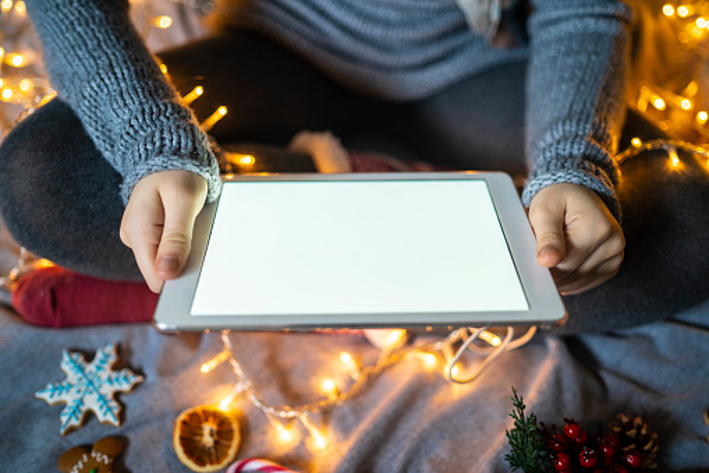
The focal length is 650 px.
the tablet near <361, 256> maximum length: 8.5 inches.
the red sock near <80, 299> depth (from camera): 22.0 inches.
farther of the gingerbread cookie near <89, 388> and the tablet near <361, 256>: The gingerbread cookie.
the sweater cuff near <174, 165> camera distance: 15.8 inches.
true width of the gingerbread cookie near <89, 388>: 2.7 inches.
